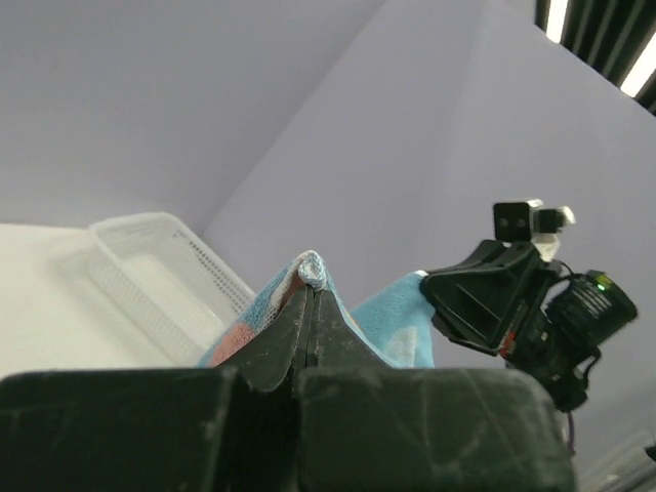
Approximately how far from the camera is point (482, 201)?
0.839m

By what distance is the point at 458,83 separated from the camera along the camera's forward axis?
0.863 m

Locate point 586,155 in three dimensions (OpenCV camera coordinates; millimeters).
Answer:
(495, -187, 768)

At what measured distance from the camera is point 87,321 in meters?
0.694

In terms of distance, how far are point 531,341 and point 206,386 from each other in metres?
0.371

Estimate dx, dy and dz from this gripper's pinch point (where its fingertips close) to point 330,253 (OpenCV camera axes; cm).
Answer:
(0.5, -1.2, 83.2)

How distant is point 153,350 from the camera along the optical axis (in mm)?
747

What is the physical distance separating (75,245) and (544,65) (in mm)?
1013

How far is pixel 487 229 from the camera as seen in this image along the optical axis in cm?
83.3

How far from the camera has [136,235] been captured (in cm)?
86.2

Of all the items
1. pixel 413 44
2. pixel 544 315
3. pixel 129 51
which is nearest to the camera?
pixel 544 315

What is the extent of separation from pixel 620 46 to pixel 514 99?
2.477 m

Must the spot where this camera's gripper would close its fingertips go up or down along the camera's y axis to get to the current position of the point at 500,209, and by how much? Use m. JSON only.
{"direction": "up", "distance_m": 0.058}

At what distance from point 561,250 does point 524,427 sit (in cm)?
87.1

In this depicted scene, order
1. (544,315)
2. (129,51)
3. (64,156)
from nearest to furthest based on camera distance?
1. (544,315)
2. (129,51)
3. (64,156)

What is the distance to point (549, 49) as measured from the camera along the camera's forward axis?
0.794 meters

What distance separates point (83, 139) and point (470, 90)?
766 mm

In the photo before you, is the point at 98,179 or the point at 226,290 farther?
the point at 226,290

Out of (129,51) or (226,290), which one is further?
(226,290)

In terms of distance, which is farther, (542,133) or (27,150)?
(542,133)

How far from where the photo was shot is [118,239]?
806 mm

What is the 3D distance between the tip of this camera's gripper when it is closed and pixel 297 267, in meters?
0.013

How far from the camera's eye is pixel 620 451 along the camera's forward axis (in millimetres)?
762

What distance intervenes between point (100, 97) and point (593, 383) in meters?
1.046

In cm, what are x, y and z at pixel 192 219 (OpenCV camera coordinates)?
(-37.9, -8.7, 109.3)

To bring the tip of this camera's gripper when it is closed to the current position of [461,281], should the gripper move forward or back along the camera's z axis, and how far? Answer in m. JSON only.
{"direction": "forward", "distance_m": 0.160}

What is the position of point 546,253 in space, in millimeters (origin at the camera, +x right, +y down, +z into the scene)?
(198, 2, 366)
